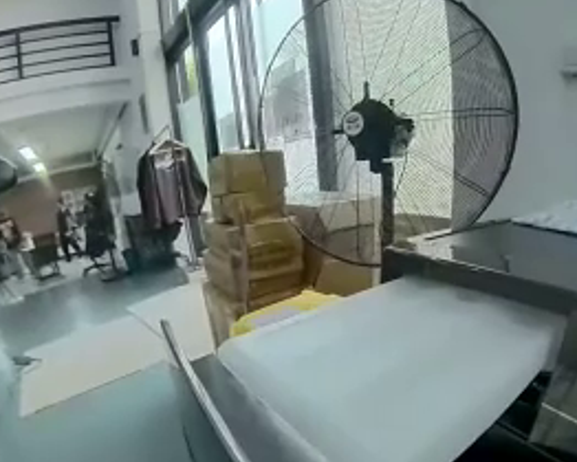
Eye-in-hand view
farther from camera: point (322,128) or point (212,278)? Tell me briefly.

Probably point (322,128).

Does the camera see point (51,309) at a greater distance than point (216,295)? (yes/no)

yes

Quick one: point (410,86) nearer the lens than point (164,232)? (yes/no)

yes

